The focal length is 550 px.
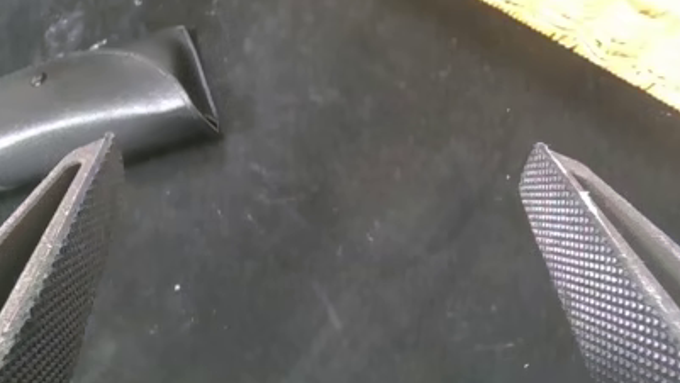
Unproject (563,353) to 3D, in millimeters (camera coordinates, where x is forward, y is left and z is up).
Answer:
(270, -104, -76)

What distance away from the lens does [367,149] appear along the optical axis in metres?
0.298

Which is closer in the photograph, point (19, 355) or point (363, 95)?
point (19, 355)

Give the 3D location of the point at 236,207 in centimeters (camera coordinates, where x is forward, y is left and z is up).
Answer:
(29.8, 5.7, -0.9)

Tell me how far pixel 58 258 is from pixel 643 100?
0.289 metres

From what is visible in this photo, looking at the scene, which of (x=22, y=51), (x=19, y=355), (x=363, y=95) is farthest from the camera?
(x=22, y=51)

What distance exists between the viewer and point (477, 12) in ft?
1.008

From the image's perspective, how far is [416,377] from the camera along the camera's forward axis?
0.896 ft

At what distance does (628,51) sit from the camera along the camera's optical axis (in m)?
0.271

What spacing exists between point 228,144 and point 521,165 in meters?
0.155

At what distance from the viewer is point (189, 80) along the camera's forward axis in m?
0.304

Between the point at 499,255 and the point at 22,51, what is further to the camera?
the point at 22,51

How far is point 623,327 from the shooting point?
9.2cm

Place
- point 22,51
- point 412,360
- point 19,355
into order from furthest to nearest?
point 22,51 > point 412,360 > point 19,355

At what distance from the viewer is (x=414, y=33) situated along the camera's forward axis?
1.012 feet

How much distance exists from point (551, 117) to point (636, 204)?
5.7 cm

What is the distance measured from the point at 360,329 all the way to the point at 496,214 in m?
0.089

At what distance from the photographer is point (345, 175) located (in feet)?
0.970

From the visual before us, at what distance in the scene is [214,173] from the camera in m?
0.303

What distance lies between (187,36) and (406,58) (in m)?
0.128

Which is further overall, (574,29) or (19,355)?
(574,29)

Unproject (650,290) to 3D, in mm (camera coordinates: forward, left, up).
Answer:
(87, -46, -15)

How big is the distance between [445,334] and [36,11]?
0.314 metres
